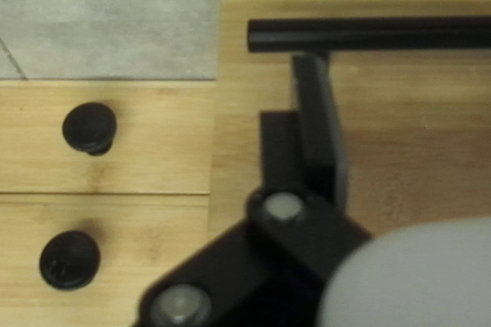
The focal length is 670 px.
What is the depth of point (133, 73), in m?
0.425
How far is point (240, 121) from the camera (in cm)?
26.5
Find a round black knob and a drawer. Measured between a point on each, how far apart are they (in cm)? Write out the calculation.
Round black knob: pixel (71, 248), depth ≈ 34.9 cm
Drawer: pixel (18, 158), depth ≈ 40.0 cm
Difference across the image ≈ 6.2 cm
Depth difference = 40.0 - 34.9 = 5.1 cm
Distance = √(difference across the image² + depth difference²) = √(6.2² + 5.1²) = 8.0 cm
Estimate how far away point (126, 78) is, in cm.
42.9
